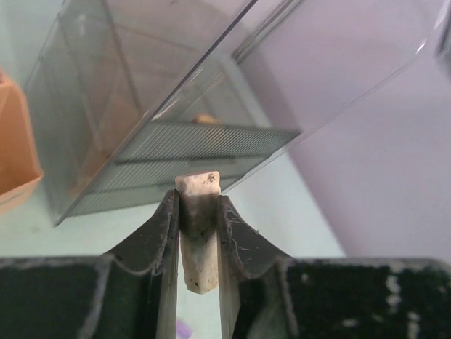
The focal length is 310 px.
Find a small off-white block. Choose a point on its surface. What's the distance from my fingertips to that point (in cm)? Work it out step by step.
Where the fingertips would meet: pixel (202, 203), depth: about 14.9 cm
Small off-white block: pixel (200, 241), depth: about 13.8 cm
Ahead = object depth - fingertip depth = 13.8 - 14.9 = -1.1 cm
Right of the fingertips: about -0.1 cm
Down from the fingertips: about 1.5 cm
Distance = sqrt(ahead^2 + right^2 + down^2) = sqrt((-1.1)^2 + (-0.1)^2 + 1.5^2) = 1.9 cm
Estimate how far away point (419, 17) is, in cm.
58.4
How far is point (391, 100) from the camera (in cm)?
61.8
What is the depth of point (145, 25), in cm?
35.8
